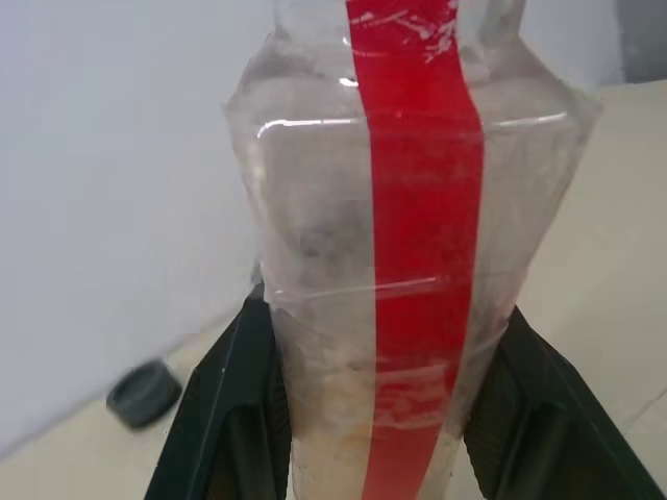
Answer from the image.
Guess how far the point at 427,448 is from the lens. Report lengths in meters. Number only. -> 0.071
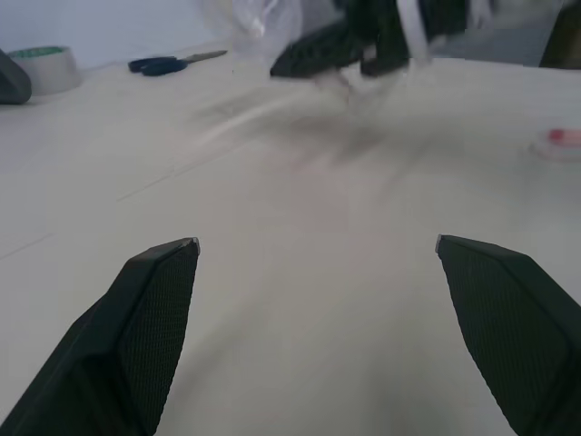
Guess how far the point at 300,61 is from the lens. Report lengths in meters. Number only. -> 0.257
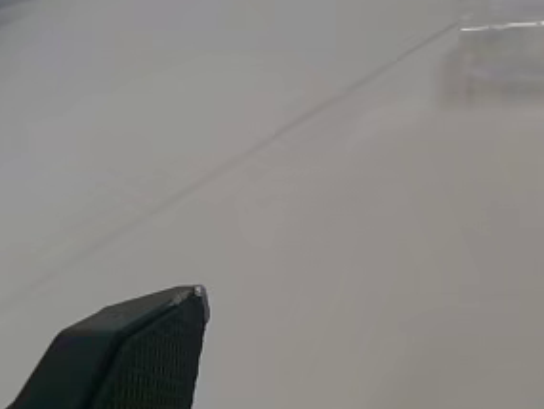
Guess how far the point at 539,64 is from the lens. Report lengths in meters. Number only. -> 0.271
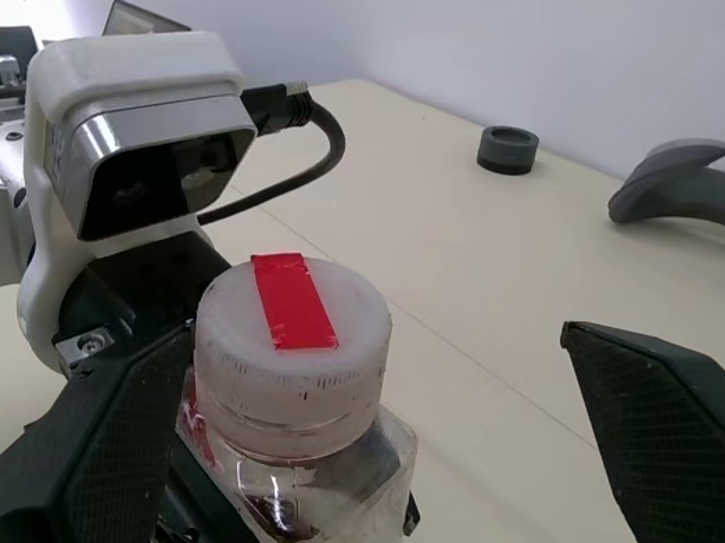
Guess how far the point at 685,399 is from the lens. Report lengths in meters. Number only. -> 0.072
